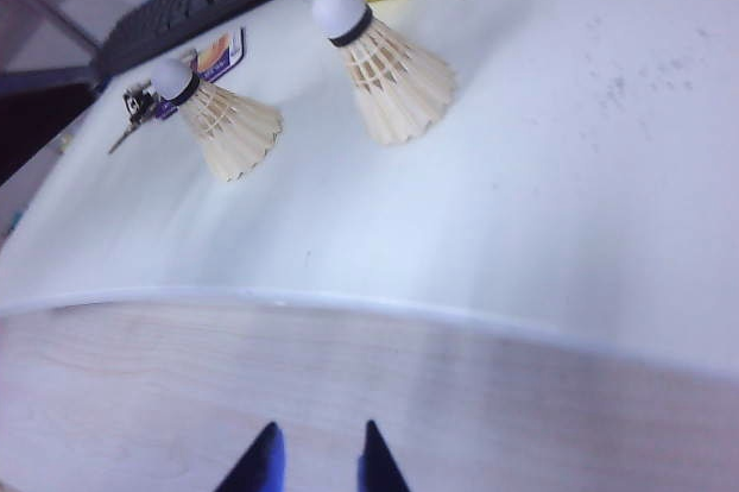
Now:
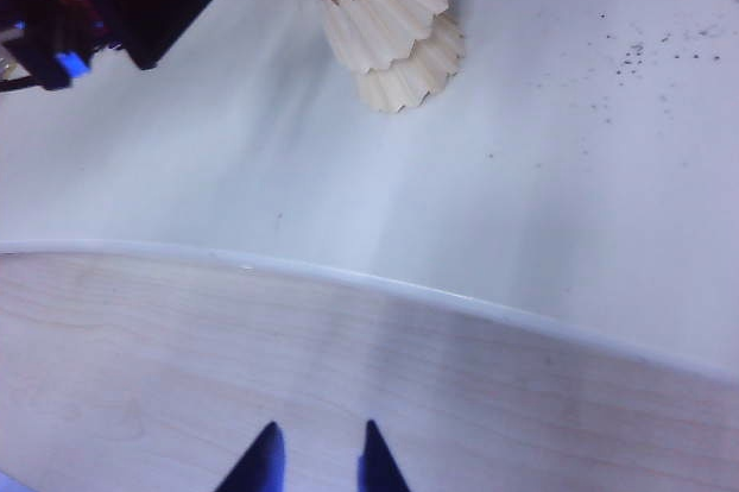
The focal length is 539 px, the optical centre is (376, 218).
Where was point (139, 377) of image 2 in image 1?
[183, 416]
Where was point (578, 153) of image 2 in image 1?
[569, 177]
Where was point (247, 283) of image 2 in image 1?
[281, 322]
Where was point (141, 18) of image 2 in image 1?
moved
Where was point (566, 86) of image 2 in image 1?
[556, 119]
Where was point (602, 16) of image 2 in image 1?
[586, 56]
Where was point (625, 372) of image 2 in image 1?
[634, 382]
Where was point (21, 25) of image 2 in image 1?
moved
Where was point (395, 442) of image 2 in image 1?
[420, 463]
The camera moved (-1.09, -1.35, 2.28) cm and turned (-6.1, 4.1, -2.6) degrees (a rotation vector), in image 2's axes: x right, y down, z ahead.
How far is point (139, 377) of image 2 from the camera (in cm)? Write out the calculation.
In image 1: (183, 416)
Lens distortion: small
With the camera's turn undone = (183, 416) rotated by (6.1, -4.1, 2.6) degrees = (138, 348)
Parallax in y = 348 - 377 = -29 px
Pixels from centre = 348 - 218 = 130 px
Depth = (focal length · move down - pixels from centre · move ahead) / parallax = (539 · (-1.35) - 130 · 2.28) / (-29) = (-727.65 - 296.4) / (-29) = -1024.05 / (-29) = 35.3 cm
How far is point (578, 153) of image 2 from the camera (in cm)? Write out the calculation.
In image 1: (569, 177)
Lens distortion: small
With the camera's turn undone = (569, 177) rotated by (6.1, -4.1, 2.6) degrees = (532, 128)
Parallax in x = 532 - 578 = -46 px
Pixels from centre = 532 - 376 = 156 px
Depth = (focal length · move right - pixels from centre · move ahead) / parallax = (539 · (-1.09) - 156 · 2.28) / (-46) = (-587.51 - 355.68) / (-46) = -943.19 / (-46) = 20.5 cm
